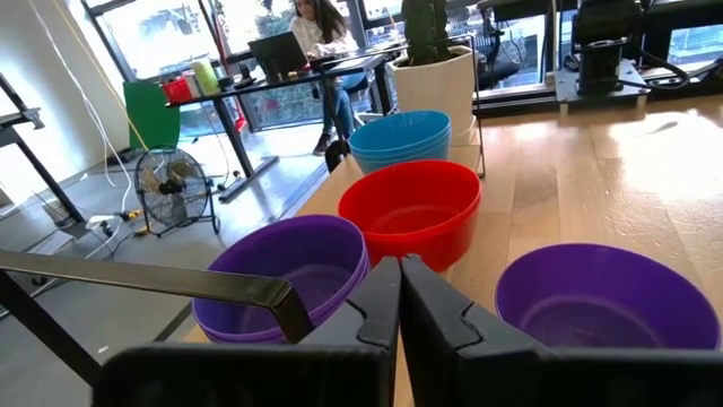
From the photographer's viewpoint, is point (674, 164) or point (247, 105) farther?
point (247, 105)

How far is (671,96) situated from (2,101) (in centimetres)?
387.1

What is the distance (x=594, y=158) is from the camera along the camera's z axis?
19.05 inches

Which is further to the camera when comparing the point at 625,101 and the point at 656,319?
the point at 625,101

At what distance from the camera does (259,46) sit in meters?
2.404

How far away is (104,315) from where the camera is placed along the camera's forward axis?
190.2cm

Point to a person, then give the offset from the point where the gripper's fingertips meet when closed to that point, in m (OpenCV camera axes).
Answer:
[316,23], offset (-0.383, -1.446, 2.712)

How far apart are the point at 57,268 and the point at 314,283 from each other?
174 millimetres

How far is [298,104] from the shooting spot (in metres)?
3.775

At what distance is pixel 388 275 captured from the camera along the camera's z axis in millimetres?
87

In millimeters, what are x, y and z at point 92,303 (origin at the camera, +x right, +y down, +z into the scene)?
(-1531, 540, 2027)

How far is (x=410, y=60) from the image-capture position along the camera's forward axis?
1.925 ft

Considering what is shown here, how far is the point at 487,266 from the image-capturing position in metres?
0.360

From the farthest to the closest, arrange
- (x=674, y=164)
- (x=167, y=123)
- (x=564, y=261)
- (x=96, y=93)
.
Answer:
(x=96, y=93) → (x=167, y=123) → (x=674, y=164) → (x=564, y=261)

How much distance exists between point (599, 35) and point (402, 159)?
0.440 metres

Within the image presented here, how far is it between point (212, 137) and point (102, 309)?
2.234 metres

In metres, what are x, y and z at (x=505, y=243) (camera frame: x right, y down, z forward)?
(0.148, 0.038, 0.383)

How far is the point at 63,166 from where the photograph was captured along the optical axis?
12.596 feet
